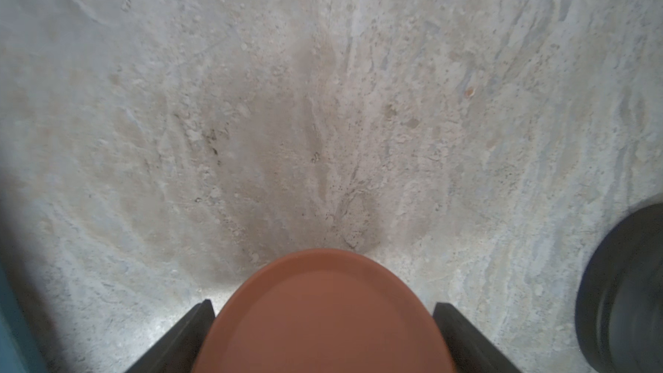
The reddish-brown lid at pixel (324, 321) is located 2.2 centimetres from the end effector's fingertips.
